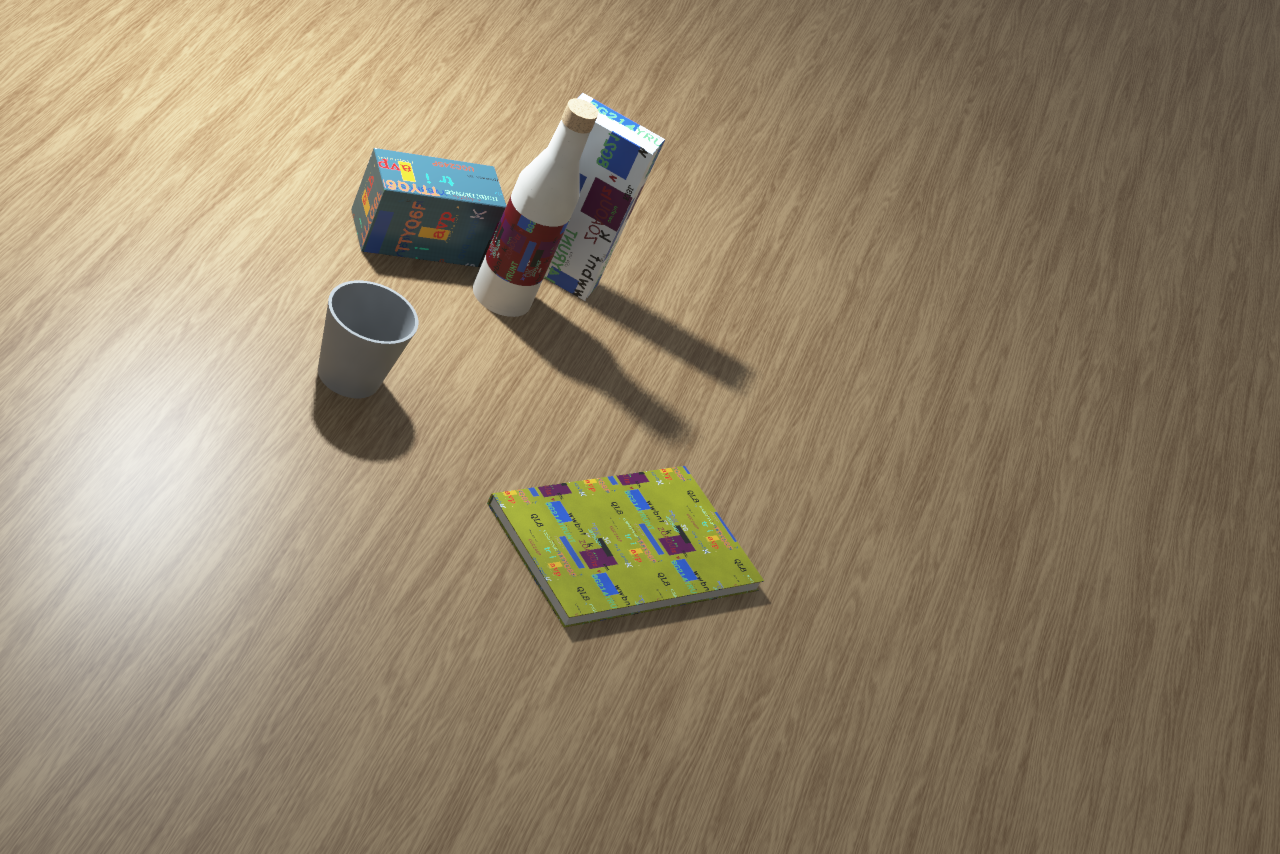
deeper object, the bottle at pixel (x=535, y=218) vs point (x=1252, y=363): Point (x=1252, y=363).
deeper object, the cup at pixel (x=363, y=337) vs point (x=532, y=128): Point (x=532, y=128).
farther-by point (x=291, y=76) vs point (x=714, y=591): 1.2ft.
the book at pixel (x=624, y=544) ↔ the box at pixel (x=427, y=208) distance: 1.3ft.
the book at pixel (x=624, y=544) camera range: 6.5ft.
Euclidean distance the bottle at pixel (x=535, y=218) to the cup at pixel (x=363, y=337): 0.8ft.
